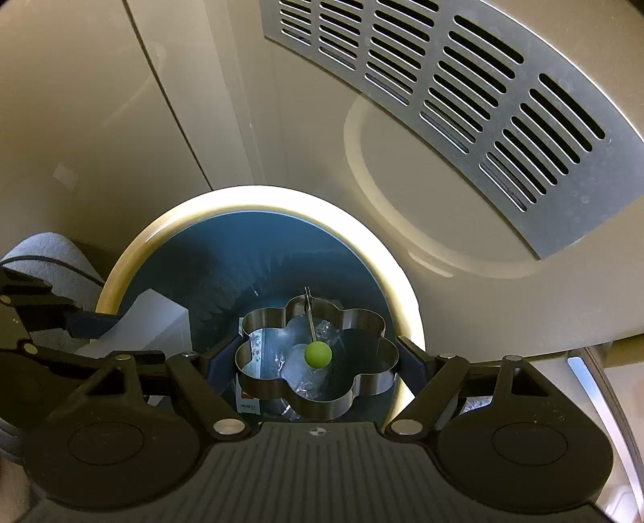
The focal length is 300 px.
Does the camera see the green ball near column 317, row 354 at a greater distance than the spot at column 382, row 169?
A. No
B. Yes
A
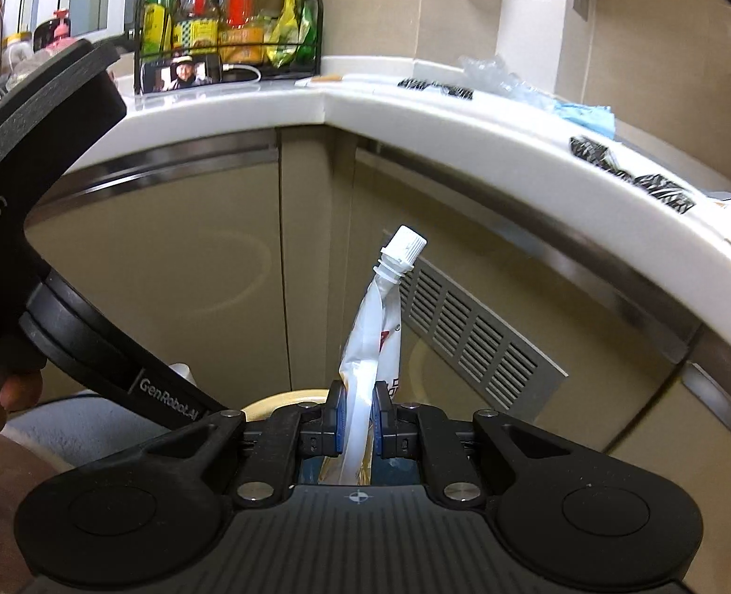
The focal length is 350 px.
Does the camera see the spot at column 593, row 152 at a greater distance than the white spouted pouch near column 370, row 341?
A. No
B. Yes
B
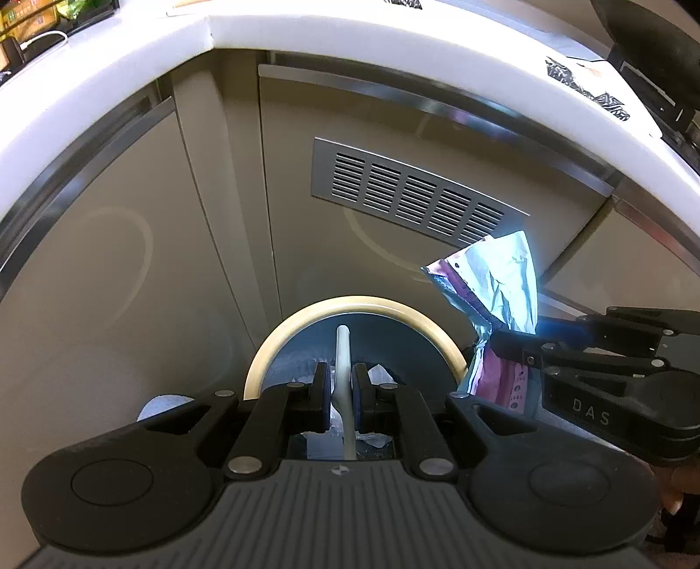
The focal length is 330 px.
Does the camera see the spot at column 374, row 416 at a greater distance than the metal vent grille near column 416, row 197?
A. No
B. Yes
A
